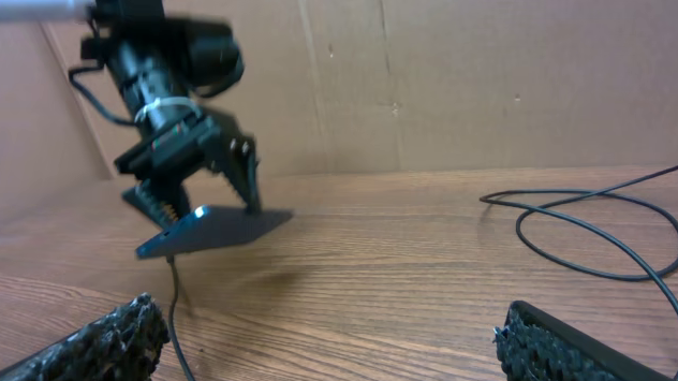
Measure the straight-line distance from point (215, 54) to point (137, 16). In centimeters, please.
7.8 cm.
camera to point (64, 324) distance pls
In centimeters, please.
42.3 cm.
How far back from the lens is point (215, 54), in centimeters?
35.8 cm.
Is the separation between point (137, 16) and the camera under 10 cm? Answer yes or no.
No.
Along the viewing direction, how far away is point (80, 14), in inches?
10.7 in.
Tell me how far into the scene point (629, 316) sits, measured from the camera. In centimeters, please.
28.9 cm.
